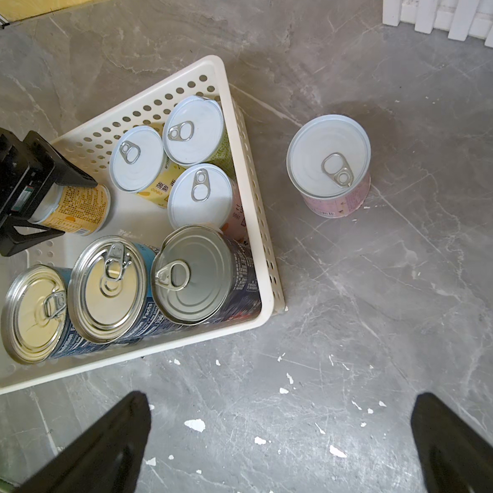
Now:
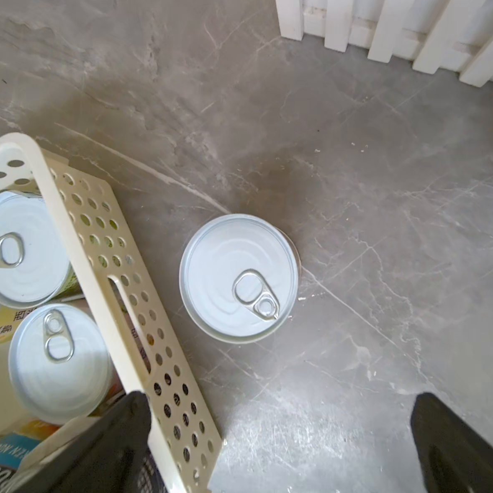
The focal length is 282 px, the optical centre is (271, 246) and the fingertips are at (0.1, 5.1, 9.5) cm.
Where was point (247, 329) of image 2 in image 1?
[327, 191]
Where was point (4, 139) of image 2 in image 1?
[205, 58]
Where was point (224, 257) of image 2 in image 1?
[320, 143]
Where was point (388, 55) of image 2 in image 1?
[464, 34]
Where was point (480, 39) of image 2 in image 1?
out of view
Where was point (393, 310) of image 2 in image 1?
[442, 225]
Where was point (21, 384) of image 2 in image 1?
[172, 214]
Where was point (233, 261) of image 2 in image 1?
[325, 146]
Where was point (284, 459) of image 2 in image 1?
[331, 331]
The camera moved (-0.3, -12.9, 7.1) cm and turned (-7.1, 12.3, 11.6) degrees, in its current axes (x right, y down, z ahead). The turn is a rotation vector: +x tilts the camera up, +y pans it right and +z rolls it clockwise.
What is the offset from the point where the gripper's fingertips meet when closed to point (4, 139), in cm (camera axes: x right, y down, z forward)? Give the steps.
Match in image 1: (205, 58)
Lens distortion: small, but non-square pixels can throw off triangulation
Depth by eye ≈ 17.4 cm
Right of the camera ≈ -16.5 cm
Down from the camera ≈ -6.2 cm
Offset = (right, down, depth) - fingertips = (-16.5, -6.2, 17.4) - (0.1, 5.1, 9.5) = (-16.6, -11.3, 7.9) cm
Would closing now pinch that exact spot? no
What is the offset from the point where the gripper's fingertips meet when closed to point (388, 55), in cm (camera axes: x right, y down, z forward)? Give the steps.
Match in image 1: (464, 34)
Lens distortion: small, but non-square pixels can throw off triangulation
Depth by eye ≈ 21.7 cm
Right of the camera ≈ 9.0 cm
Down from the camera ≈ -13.7 cm
Offset = (right, down, depth) - fingertips = (9.0, -13.7, 21.7) - (0.1, 5.1, 9.5) = (8.9, -18.8, 12.2) cm
Would closing now pinch that exact spot? no
